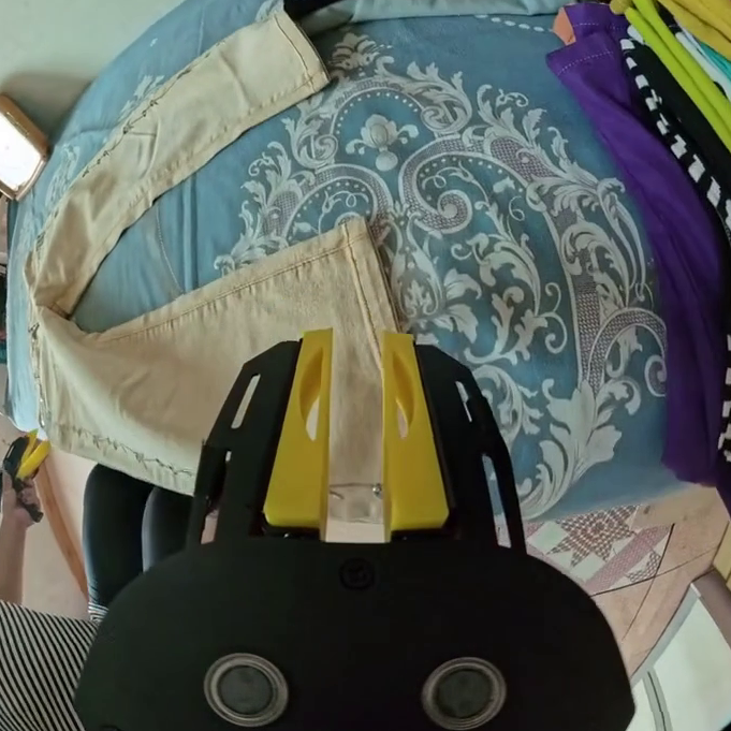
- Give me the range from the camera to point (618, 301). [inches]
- Looks like 8.7 in.
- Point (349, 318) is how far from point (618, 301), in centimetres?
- About 26.8 cm apart.
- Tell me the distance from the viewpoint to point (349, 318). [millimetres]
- It's roughly 295 mm from the lens.
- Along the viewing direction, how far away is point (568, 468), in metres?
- I'd say 0.245 m.
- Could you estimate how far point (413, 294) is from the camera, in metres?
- About 0.281 m.
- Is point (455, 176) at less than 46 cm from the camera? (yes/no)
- yes
